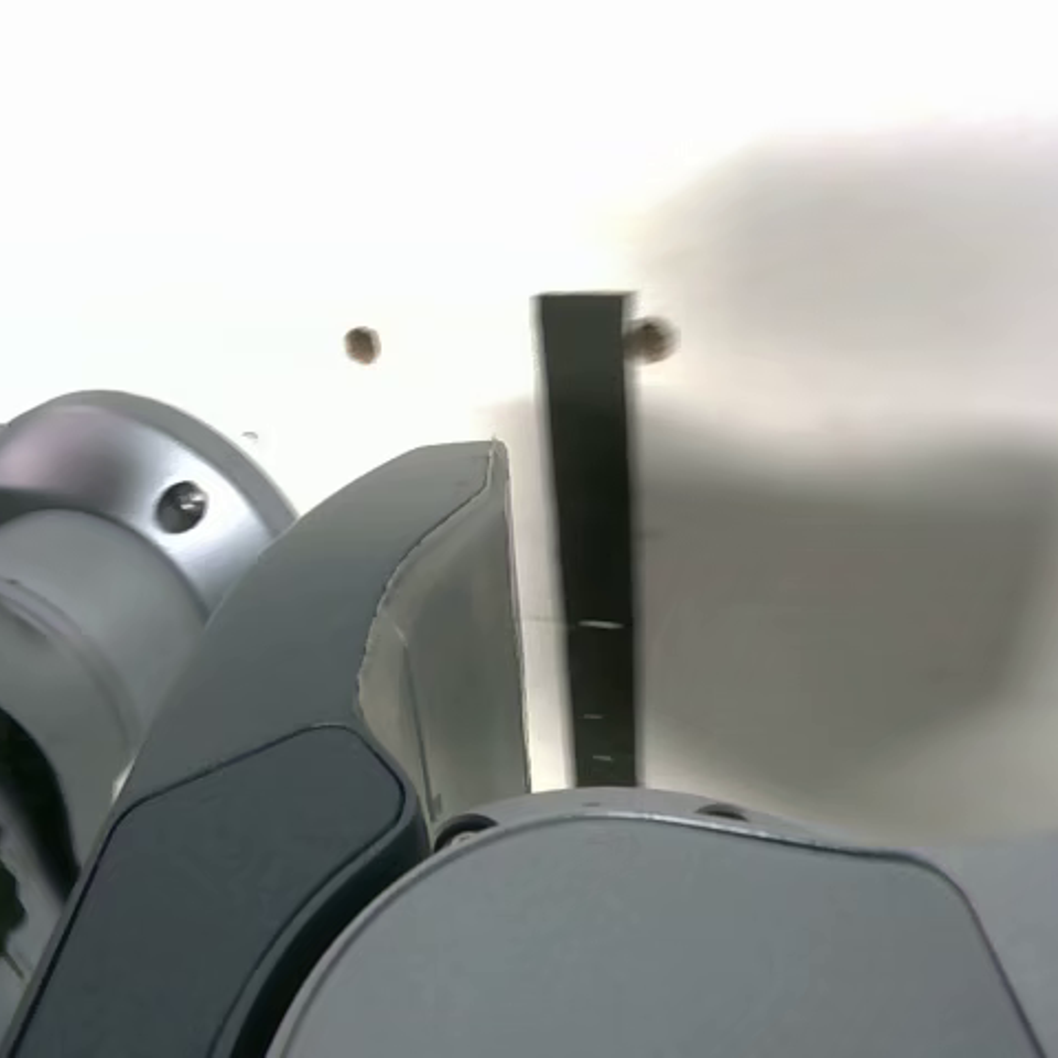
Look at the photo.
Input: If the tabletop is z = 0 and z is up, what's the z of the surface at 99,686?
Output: 6 cm
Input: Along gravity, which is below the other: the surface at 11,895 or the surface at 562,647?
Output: The surface at 562,647
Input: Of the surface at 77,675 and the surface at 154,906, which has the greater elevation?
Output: The surface at 154,906
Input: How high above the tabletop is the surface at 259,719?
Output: 12 cm
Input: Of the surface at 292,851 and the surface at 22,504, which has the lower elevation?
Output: The surface at 22,504
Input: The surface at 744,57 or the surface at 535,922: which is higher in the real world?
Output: The surface at 535,922
